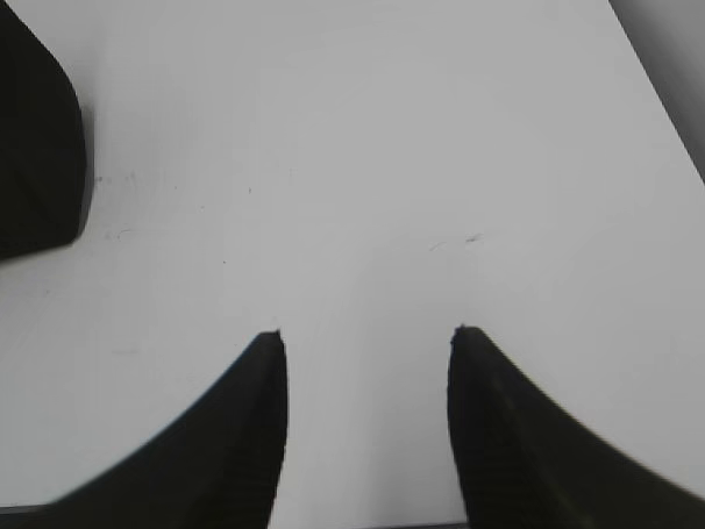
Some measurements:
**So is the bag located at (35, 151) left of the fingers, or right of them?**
Left.

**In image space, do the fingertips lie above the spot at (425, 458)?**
Yes.

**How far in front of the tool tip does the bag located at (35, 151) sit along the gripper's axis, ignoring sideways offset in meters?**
0.263 meters.

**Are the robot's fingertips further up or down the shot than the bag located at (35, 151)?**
Down.

